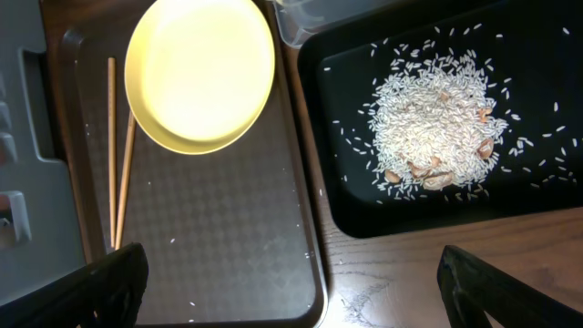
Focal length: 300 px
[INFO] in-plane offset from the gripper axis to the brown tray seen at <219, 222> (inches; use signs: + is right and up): -3.2, -5.2
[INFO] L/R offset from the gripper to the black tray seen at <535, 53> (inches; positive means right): 8.2
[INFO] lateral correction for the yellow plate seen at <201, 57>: left
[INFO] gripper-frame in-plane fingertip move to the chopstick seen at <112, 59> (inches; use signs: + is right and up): -8.8, 1.4
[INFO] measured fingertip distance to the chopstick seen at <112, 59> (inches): 15.3
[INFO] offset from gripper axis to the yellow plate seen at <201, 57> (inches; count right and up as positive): -4.0, 1.6
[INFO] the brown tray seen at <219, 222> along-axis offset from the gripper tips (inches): 8.1
